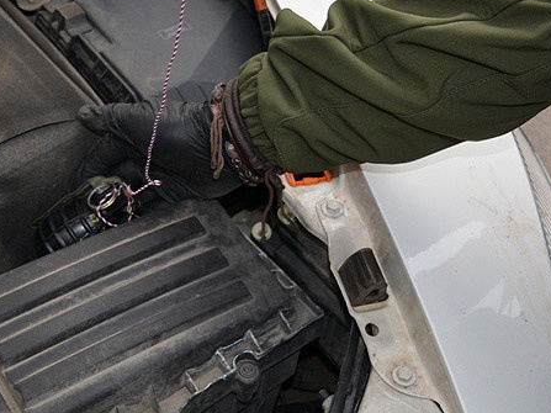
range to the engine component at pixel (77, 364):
1049 mm
